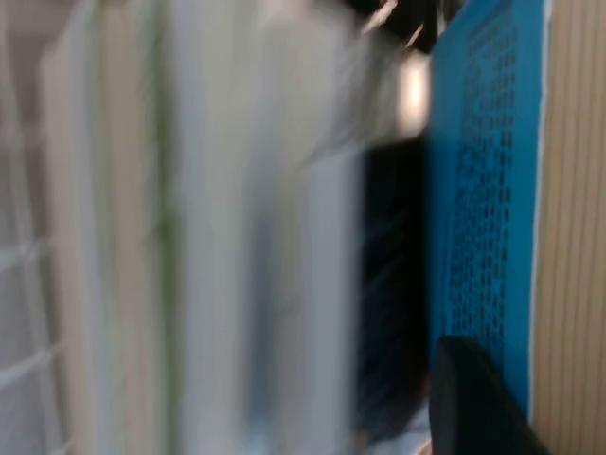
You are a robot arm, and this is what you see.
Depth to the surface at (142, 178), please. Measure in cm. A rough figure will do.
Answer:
approximately 18 cm
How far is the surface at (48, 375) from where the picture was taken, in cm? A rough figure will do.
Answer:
approximately 23 cm
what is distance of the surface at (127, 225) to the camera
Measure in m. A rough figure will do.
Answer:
approximately 0.19 m
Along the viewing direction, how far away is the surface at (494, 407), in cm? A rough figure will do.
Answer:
approximately 8 cm
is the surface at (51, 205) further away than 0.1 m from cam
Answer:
yep
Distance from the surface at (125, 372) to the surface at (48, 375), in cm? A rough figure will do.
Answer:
approximately 5 cm
